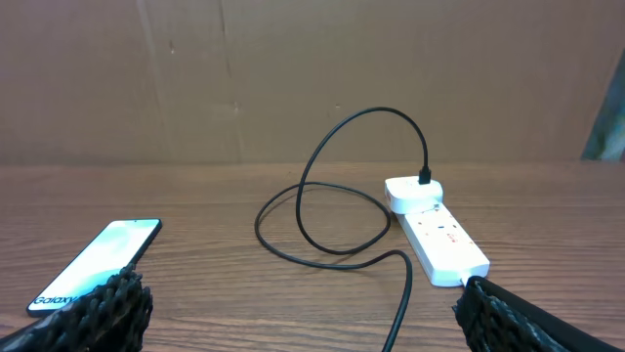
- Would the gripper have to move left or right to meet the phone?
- Left
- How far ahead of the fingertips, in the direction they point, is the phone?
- Approx. 25.4 cm
